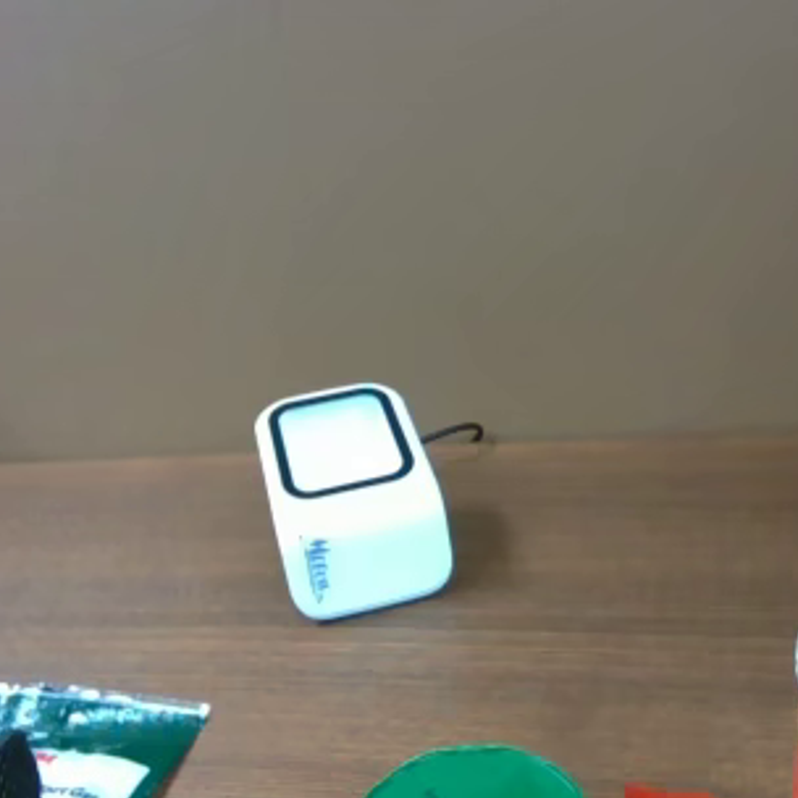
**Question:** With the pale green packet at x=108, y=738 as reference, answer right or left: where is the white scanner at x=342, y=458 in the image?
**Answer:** Right.

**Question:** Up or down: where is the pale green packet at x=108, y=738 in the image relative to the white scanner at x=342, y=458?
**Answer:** Down.

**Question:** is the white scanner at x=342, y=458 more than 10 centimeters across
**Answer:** No.

